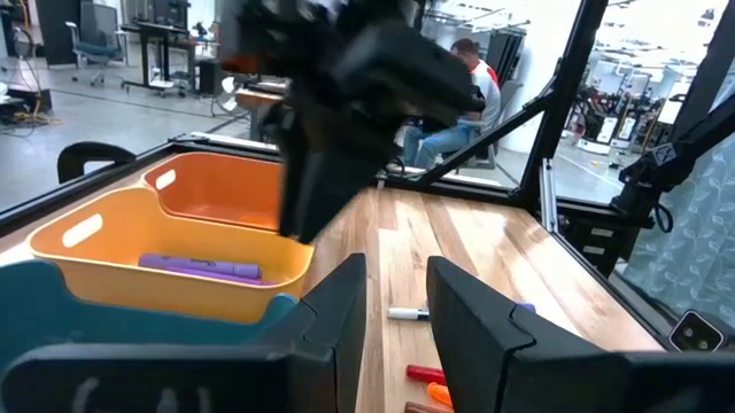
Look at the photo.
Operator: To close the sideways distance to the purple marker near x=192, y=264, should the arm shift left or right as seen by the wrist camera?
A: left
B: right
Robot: A
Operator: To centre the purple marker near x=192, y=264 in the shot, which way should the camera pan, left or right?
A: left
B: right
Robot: A
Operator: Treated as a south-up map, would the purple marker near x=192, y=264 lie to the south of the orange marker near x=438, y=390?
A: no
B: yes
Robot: B
